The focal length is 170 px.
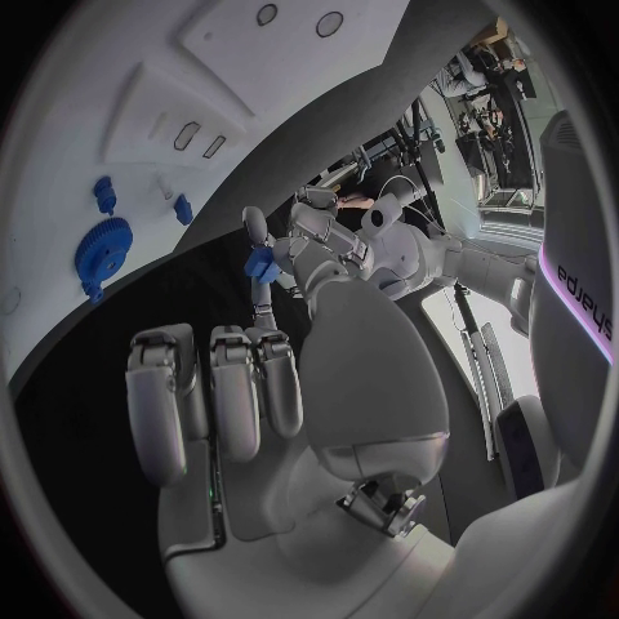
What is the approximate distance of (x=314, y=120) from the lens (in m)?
0.207

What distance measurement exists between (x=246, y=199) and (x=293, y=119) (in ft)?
0.648

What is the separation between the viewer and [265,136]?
168 mm

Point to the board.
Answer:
(194, 117)

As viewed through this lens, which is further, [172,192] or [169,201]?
[169,201]

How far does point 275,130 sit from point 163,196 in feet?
0.500

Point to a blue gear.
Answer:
(102, 252)

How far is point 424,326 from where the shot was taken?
6.615 ft

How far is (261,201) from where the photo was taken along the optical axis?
1.408 feet

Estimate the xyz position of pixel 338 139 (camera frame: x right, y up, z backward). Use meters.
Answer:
(0.081, 0.330, -0.339)

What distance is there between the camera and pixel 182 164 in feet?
0.342

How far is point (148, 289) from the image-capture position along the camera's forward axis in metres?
0.458

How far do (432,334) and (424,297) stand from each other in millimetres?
649

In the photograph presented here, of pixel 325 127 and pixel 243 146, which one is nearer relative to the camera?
pixel 243 146

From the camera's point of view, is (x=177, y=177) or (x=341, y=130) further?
(x=341, y=130)

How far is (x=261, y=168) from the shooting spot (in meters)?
0.255

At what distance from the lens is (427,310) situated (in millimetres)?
2087

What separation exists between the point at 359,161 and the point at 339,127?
4.344 feet

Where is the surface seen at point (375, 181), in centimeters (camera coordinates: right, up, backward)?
(67.2, 97.5, -139.2)
